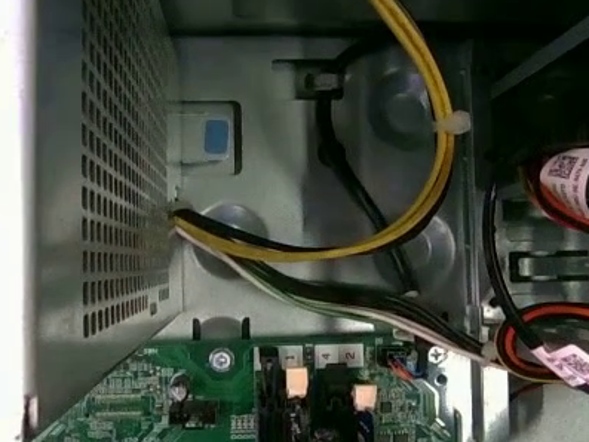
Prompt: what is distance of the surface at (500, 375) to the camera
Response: It's roughly 21 cm from the lens.

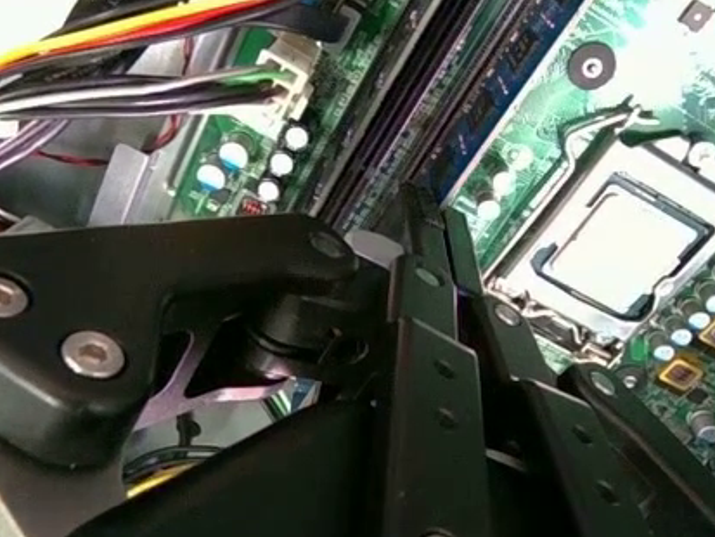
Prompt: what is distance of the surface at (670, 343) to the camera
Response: It's roughly 21 cm from the lens.

